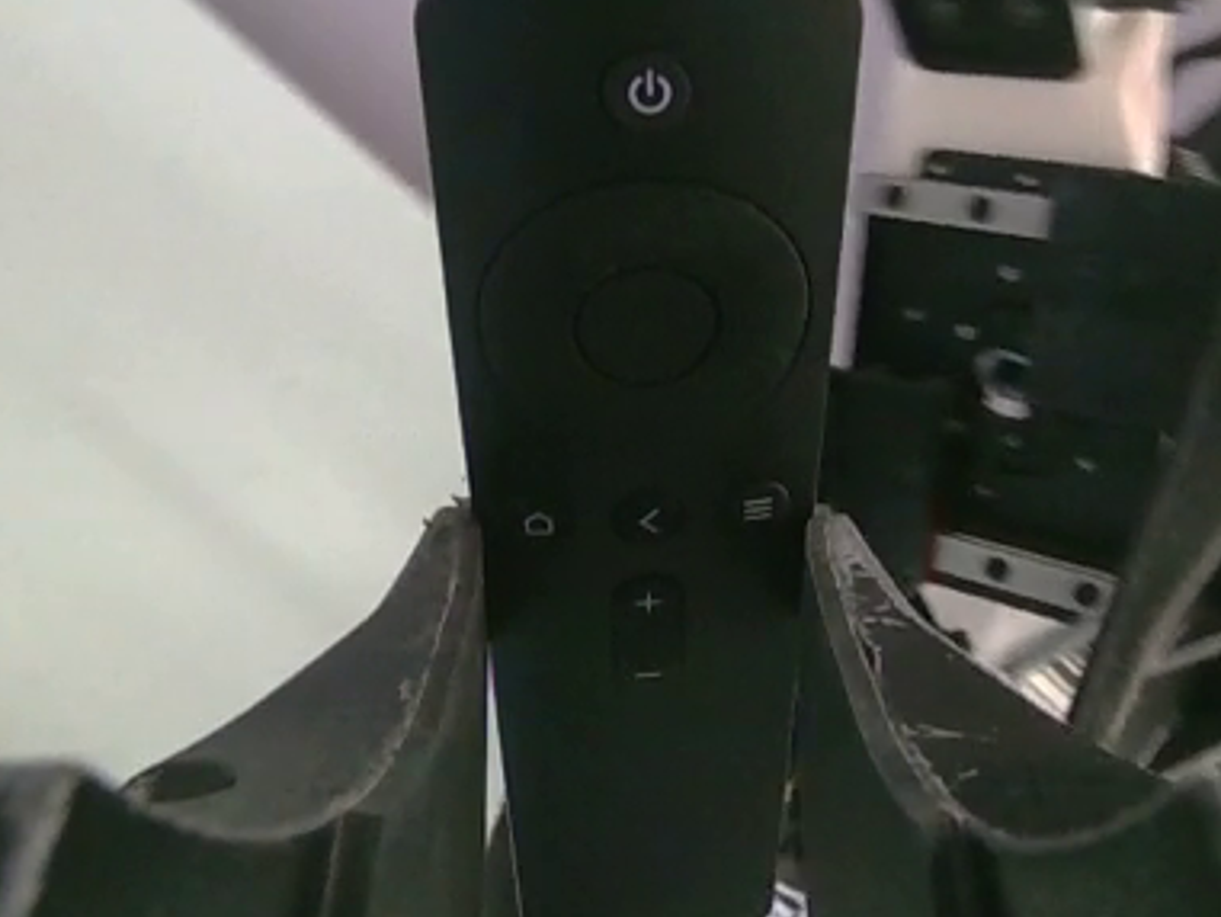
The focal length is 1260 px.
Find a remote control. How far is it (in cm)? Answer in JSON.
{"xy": [639, 91], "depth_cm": 11.5}
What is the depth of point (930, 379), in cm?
27.6
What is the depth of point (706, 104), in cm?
11.6
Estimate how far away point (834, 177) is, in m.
0.123
